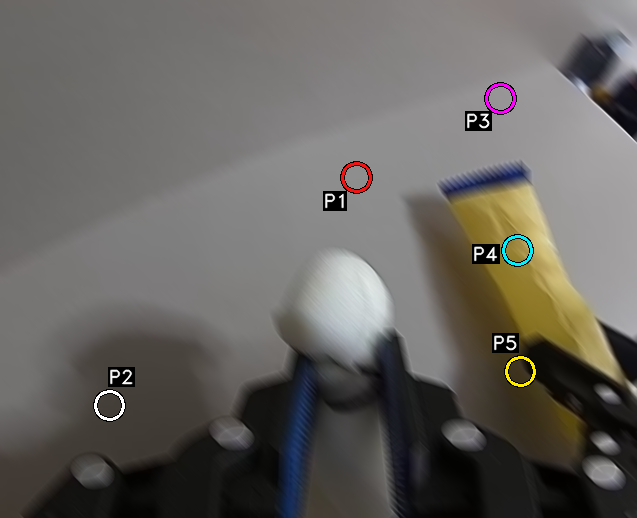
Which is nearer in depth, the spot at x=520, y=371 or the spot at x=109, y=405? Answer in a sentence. The spot at x=109, y=405 sits closer.
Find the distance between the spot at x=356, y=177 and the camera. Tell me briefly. Roughly 23.2 cm from the viewpoint.
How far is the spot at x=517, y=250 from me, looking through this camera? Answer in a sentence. It's 18.8 cm away.
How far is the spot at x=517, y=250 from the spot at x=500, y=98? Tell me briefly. ~18.6 cm
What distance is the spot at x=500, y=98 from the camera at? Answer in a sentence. It's roughly 31.8 cm from the lens.
